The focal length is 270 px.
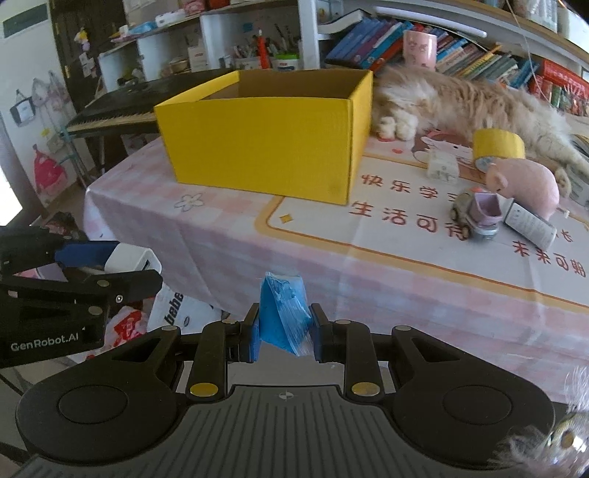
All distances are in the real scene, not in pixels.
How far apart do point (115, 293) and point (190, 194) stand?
228 millimetres

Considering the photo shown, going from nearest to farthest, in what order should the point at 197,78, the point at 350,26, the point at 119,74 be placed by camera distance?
the point at 350,26 < the point at 197,78 < the point at 119,74

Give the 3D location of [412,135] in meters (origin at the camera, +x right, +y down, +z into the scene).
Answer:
(0.218, -0.186, 0.407)

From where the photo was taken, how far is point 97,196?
0.39 metres

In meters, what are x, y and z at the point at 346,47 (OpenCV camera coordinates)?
(0.176, -0.558, 0.619)

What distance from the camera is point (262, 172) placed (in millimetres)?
294

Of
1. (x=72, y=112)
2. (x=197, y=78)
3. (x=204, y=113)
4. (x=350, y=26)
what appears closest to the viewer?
(x=204, y=113)

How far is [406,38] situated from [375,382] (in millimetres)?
736

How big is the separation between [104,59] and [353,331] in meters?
1.63

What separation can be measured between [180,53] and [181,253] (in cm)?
121.1

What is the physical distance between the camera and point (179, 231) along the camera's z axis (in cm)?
31.2

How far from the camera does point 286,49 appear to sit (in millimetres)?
768

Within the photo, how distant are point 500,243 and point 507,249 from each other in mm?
12

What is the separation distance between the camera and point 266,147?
269 mm

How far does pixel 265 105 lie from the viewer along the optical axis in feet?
0.77

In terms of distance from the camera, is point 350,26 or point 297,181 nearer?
point 297,181

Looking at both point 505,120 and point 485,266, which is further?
point 505,120

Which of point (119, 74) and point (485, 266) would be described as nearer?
point (485, 266)

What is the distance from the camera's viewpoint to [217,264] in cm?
31.6

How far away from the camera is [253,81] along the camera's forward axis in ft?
1.37

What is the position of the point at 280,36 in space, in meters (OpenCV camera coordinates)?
(-0.015, -0.742, 0.776)

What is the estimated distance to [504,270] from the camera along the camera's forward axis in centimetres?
20.4

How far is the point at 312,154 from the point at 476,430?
25.4cm
